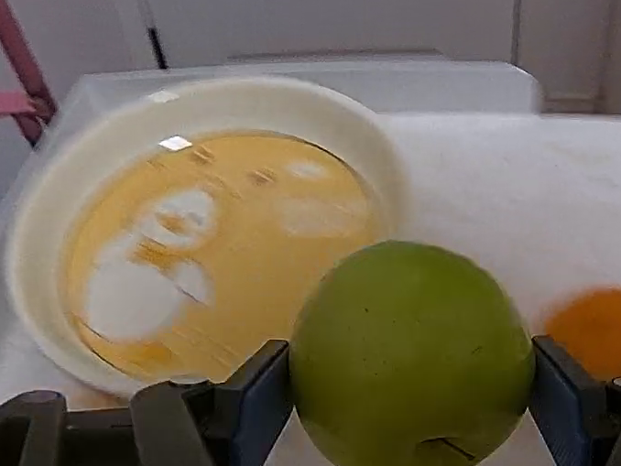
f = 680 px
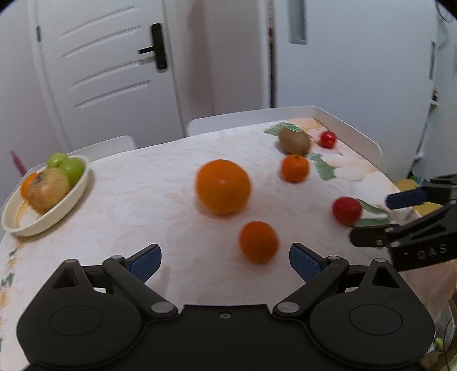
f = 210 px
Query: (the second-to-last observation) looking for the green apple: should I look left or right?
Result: Right
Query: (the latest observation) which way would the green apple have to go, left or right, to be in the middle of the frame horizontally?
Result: Right
